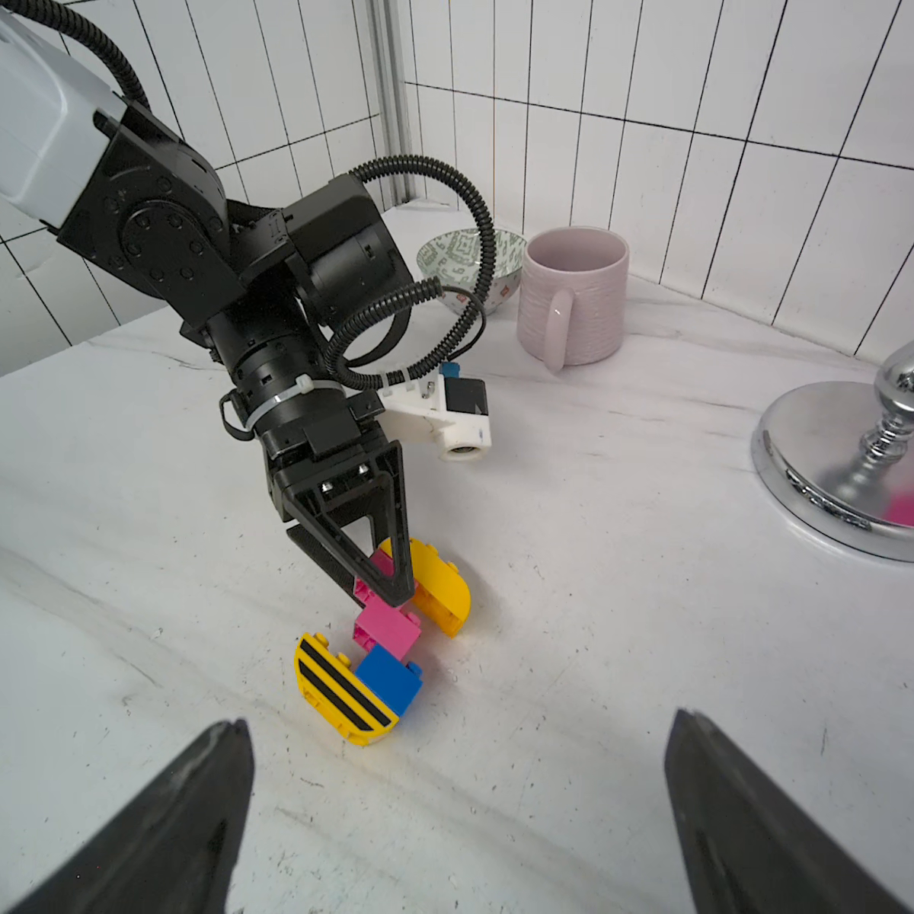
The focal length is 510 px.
end effector lateral offset to the chrome stand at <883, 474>: Right: 29 cm.
the striped yellow brick at <337, 701> left or right of hand: Left.
finger-to-mug gap: 39 cm.
sideways move to the blue cube: Left: 4 cm.
range to the studded yellow brick at <439, 589> from gripper tips: 21 cm.
